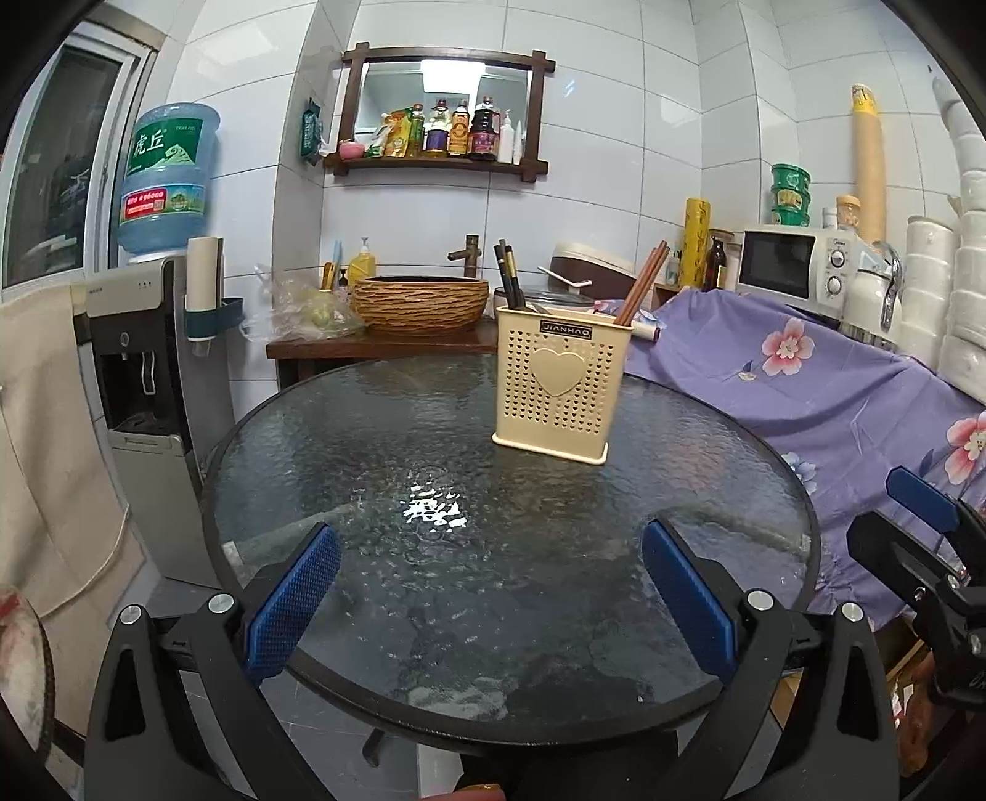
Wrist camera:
The position of the cream perforated utensil holder at x=559, y=365, relative to the purple flowered cloth at x=751, y=354 in the camera's left/right, up/down and forward/back directions, is 62.2 centimetres to the left, 11.0 centimetres down and 44.8 centimetres back.
Relative to the microwave at x=802, y=268, the cream perforated utensil holder at x=559, y=365 in camera depth is closer.
Carrying the cream perforated utensil holder at x=559, y=365 to the woven basin at x=405, y=304 means a horizontal move to the left in the frame.
Carrying the microwave at x=802, y=268 to the woven basin at x=405, y=304 means a horizontal move to the left in the frame.
Pushing the cream perforated utensil holder at x=559, y=365 to the woven basin at x=405, y=304 moves it, in depth from the camera, farther
